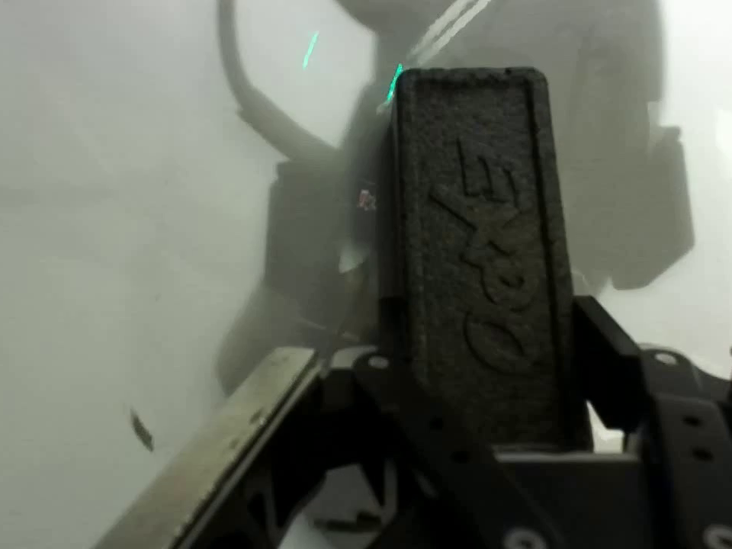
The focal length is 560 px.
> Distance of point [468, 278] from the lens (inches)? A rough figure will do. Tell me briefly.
Point [468, 278] sits 6 inches from the camera.
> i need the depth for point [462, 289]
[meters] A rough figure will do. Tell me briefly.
Along the camera's viewing axis, point [462, 289] is 0.15 meters out.
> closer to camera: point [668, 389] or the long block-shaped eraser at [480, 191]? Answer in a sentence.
Weighing point [668, 389] against the long block-shaped eraser at [480, 191] for camera distance, the nearer is point [668, 389].
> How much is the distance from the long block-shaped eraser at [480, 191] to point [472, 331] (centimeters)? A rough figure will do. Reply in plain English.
Straight-line distance, the long block-shaped eraser at [480, 191] to point [472, 331]: 4 centimeters.
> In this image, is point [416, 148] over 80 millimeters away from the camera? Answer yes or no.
yes
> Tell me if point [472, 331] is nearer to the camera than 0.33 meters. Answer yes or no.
yes
